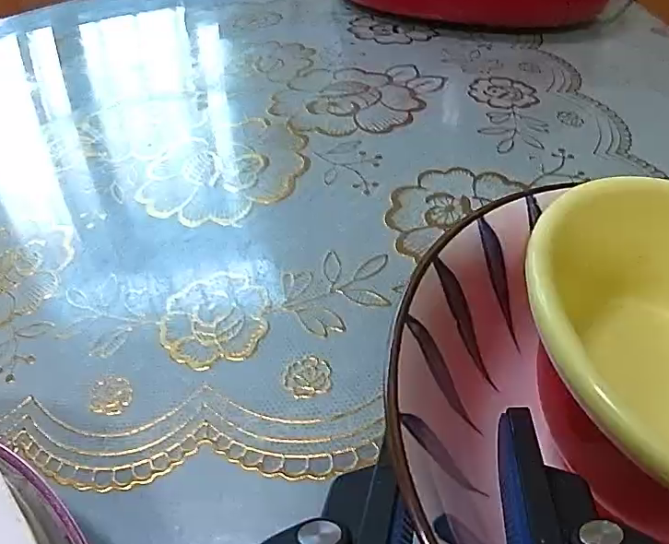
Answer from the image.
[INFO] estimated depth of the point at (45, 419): 227 mm
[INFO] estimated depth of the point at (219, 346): 252 mm
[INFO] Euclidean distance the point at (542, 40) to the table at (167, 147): 372 mm
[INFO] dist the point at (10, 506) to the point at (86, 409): 92 mm
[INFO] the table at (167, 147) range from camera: 381 mm
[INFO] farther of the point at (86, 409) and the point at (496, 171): the point at (496, 171)
